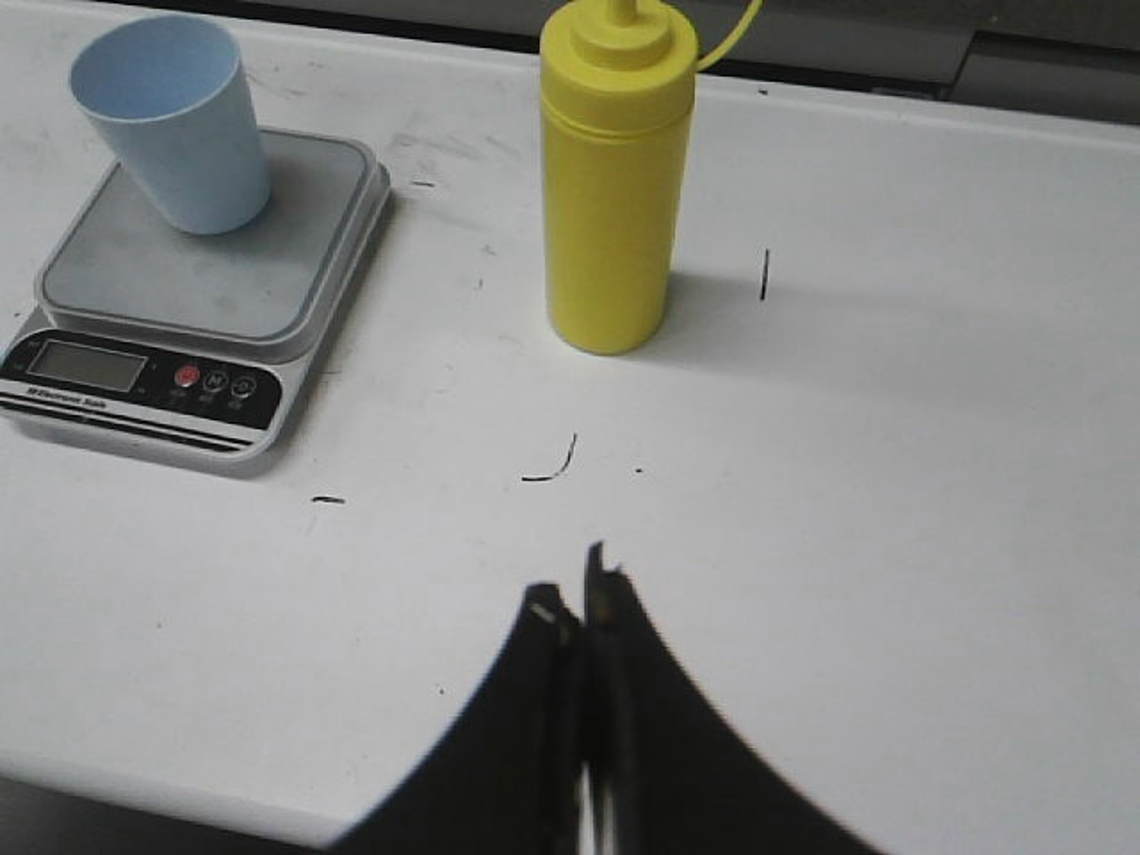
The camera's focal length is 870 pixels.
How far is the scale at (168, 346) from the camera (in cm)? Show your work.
Physical size ≈ 14.8 cm
Edge pixels: (69, 232), (325, 345)
Apparent size = √((325 - 69)² + (345 - 232)²) = 280 px
Distance = focal length · physical size / apparent size = 870 · 14.8 / 280 = 46.0 cm
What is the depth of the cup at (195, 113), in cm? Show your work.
Physical size ≈ 7.0 cm
Edge pixels: (122, 164), (244, 80)
Apparent size = √((244 - 122)² + (164 - 80)²) = 148 px
Distance = focal length · physical size / apparent size = 870 · 7.0 / 148 = 41.1 cm
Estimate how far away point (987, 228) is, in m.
0.50
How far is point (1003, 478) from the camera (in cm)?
41.1
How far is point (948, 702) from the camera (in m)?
0.35
